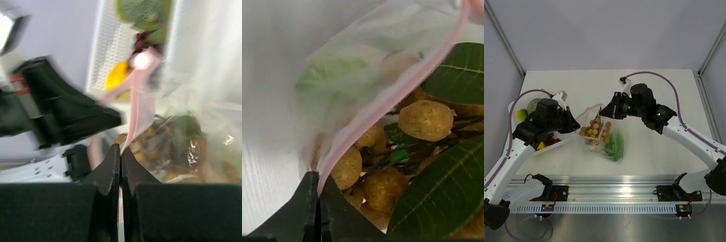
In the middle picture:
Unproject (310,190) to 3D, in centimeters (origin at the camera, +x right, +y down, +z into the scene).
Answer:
(-1.9, 2.5, 11.3)

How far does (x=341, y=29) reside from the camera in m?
0.341

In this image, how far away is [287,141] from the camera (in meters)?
0.320

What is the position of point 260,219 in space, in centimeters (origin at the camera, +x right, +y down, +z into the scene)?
(-10.3, 9.9, 31.2)

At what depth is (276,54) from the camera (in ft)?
1.008

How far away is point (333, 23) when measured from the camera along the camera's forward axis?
0.336m

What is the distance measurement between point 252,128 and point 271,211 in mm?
88

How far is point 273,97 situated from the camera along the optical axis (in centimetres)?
30.9

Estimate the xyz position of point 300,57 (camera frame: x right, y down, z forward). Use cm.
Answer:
(-6.2, -6.3, 32.1)

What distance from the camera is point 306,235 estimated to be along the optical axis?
7.6 centimetres

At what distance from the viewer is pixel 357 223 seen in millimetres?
87

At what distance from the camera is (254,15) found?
11.54 inches

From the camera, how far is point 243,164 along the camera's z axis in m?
0.299
